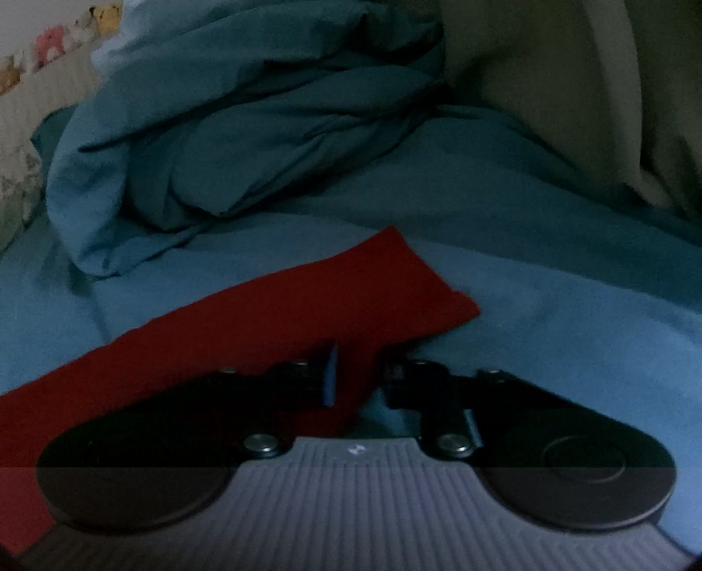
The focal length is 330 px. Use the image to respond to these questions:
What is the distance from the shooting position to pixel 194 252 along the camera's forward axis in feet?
0.728

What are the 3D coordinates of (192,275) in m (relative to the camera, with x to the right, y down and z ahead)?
(-0.111, -0.003, 0.201)

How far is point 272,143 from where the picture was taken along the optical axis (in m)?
0.256

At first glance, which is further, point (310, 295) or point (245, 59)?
point (245, 59)

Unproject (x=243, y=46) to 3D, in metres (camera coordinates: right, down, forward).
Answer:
(-0.104, -0.212, 0.230)

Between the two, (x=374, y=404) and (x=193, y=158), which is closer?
(x=374, y=404)

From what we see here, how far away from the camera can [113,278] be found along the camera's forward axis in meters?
0.214

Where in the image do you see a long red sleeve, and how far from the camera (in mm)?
(306, 302), 160 mm

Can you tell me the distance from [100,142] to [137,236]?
90 millimetres

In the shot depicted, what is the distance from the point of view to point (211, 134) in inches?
9.18

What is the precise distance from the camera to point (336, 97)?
27.9 cm

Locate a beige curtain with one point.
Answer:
[592,96]

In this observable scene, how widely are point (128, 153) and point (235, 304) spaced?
18.4 centimetres

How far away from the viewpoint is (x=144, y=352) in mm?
133

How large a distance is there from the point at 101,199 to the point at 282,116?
0.569ft

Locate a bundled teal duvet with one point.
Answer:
[246,145]

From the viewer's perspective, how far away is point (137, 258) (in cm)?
22.1

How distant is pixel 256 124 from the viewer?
0.248 metres

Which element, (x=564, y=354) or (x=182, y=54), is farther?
(x=182, y=54)

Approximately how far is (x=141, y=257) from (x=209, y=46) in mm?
194
